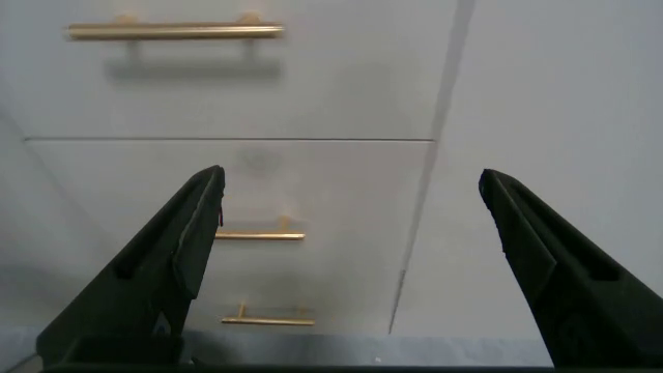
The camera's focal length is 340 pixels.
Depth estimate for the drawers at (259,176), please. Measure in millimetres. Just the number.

316

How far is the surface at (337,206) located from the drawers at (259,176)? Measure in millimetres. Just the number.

83

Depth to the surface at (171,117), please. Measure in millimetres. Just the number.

273

